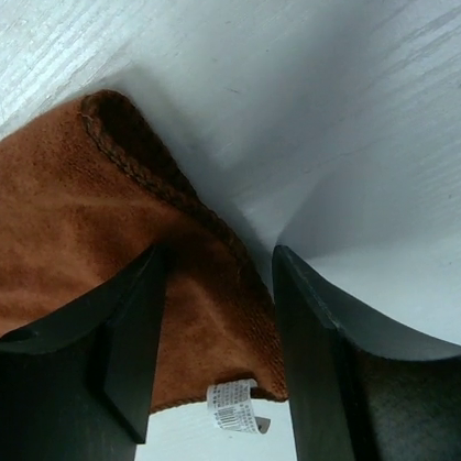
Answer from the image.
Input: Say whether the rust-brown towel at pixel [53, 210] is less than 10 centimetres from the pincer tips.
A: No B: Yes
Output: B
Input: you're the gripper. is the small white tag less than 4 centimetres from your fingertips?
A: Yes B: No
Output: B
